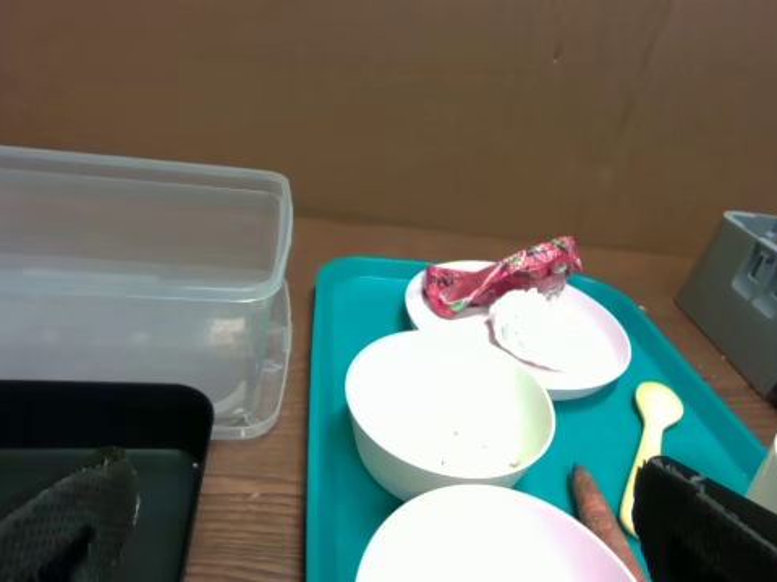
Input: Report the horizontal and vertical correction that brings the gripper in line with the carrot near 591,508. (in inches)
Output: 4.4 right, 6.2 down
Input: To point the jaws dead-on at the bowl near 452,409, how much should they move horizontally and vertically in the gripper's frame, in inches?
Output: 1.7 right, 5.7 down
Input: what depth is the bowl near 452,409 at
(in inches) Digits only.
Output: 13.3
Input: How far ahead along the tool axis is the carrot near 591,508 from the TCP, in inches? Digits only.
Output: 5.2
